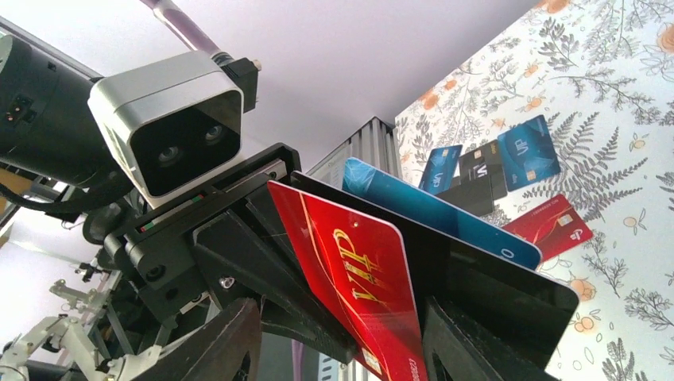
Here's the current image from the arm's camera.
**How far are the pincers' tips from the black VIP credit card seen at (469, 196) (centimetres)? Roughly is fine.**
Around 35 cm

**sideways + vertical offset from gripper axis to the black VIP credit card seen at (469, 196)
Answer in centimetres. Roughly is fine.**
15 cm right, 10 cm down

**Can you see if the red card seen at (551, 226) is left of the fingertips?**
Nope

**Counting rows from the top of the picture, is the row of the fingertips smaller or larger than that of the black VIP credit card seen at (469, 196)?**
Larger

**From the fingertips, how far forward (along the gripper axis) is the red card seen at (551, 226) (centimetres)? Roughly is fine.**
Around 20 cm

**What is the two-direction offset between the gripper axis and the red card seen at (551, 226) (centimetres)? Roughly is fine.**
19 cm right, 9 cm down

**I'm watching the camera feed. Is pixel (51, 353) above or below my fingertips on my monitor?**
Below

